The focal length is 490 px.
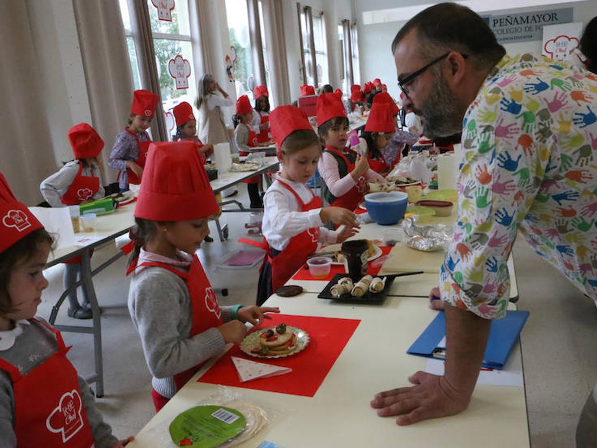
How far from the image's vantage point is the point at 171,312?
121 centimetres

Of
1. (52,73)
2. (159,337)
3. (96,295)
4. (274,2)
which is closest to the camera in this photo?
(159,337)

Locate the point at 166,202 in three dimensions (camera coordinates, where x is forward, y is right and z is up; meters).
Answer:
(1.23, -0.33, 0.05)

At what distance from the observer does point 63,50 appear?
4.62 metres

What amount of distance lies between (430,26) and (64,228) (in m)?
2.01

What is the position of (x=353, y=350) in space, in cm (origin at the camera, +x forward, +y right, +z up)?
(121, 13, -31)

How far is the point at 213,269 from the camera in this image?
4153 mm

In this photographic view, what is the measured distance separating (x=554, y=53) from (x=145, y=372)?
13289 millimetres

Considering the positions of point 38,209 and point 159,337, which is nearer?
point 159,337

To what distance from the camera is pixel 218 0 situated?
7.23m

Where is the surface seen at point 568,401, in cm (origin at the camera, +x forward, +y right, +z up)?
(213, 117, -77)

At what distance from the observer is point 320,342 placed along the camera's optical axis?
1268mm

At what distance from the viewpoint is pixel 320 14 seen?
1172cm

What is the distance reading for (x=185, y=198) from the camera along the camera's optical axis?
123 centimetres

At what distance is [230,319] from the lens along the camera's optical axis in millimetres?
1459

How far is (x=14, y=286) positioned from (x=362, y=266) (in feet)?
3.36

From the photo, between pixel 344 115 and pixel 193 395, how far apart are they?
2.49 metres

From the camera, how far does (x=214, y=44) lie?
7384 millimetres

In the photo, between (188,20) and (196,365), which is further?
(188,20)

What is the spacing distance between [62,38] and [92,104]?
2.13ft

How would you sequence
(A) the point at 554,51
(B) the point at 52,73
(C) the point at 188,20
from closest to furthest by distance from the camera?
(B) the point at 52,73
(C) the point at 188,20
(A) the point at 554,51

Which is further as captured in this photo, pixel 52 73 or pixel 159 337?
pixel 52 73

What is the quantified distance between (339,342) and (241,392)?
292 mm
